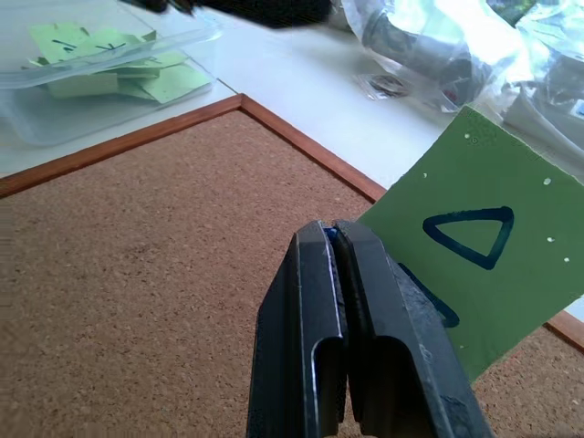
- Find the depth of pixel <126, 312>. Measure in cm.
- The z-distance from the camera to pixel <126, 312> is 19.0 centimetres.
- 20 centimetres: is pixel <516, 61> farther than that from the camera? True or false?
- true
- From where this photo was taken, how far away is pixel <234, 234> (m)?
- From the viewpoint of this photo, pixel <234, 234> is 0.234 metres away.
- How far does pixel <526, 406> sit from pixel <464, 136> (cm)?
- Pixel <464, 136> and pixel <526, 406> sit about 15.8 centimetres from each other.
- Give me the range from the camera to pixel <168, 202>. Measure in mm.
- Along the camera's viewing axis, pixel <168, 202> is 247 millimetres out.
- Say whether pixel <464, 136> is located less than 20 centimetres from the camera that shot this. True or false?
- true
